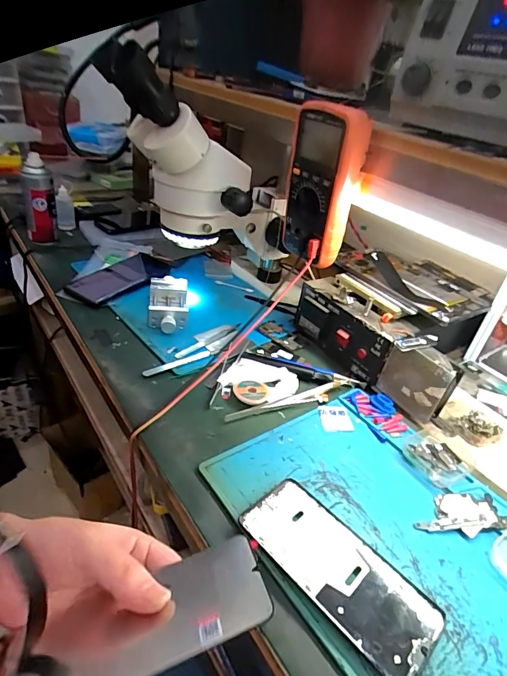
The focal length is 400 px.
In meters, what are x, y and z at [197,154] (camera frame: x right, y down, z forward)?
(-0.067, -0.220, 0.483)

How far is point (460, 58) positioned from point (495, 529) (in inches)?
17.59

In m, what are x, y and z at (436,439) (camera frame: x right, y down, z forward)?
(0.216, 0.119, 0.475)

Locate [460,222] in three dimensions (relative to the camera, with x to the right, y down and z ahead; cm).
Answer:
(21.5, -12.0, 42.0)

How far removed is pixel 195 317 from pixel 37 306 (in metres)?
0.393

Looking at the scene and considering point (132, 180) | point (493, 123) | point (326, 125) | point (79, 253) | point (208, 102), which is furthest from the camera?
point (132, 180)

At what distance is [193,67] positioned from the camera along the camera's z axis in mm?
754

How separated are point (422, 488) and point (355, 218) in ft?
1.860

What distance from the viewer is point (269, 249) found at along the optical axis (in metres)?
0.671

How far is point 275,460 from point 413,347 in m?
0.209

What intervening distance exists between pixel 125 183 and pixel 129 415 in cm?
75.9

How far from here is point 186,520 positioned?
0.359 meters

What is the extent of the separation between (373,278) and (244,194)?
21.6 cm

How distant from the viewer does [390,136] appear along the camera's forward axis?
0.446 m

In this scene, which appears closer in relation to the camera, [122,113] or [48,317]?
[48,317]

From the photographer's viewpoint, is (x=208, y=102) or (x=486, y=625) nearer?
(x=486, y=625)

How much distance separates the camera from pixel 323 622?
0.977 ft

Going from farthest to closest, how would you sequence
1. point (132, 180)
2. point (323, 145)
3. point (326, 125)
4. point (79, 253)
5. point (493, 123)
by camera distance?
point (132, 180) → point (79, 253) → point (323, 145) → point (326, 125) → point (493, 123)

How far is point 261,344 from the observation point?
0.593m

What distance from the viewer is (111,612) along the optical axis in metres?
0.256

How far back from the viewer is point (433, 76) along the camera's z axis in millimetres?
410

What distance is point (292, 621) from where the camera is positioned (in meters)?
0.296
